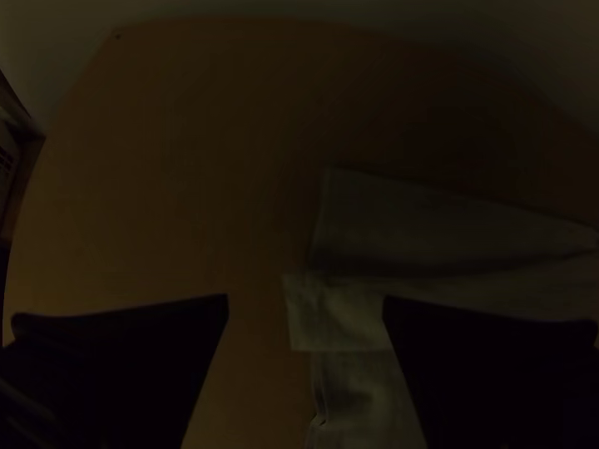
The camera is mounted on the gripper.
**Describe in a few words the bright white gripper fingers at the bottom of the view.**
They're black, not bright white.

**i need the depth for the point at (456,291)
A rough figure will do.**
The depth is 18 cm.

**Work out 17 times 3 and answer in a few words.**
It is 51.

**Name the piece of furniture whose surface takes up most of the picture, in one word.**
Table

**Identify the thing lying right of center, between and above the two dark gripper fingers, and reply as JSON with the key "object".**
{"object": "grayish fabric"}

